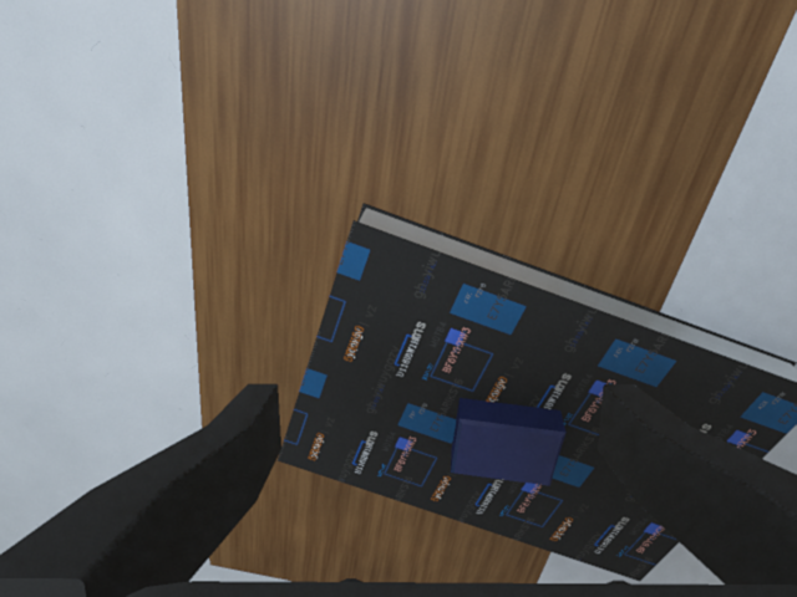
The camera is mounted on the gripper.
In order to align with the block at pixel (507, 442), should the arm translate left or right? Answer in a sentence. In the photo, the block at pixel (507, 442) is found to the right of the gripper.
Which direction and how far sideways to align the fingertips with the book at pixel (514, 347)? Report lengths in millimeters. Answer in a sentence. I need to move sideways to line up with the book at pixel (514, 347), and the move is 37 mm to the right.
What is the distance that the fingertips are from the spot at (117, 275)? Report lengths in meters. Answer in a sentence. Measured at the fingertips, my distance to the spot at (117, 275) is 0.192 m.
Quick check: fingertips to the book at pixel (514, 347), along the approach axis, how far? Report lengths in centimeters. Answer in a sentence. In the gripper's forward direction, the gap from the tips to the book at pixel (514, 347) measures 7.3 cm.
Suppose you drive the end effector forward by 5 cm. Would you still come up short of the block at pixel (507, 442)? yes
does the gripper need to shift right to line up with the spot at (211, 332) no
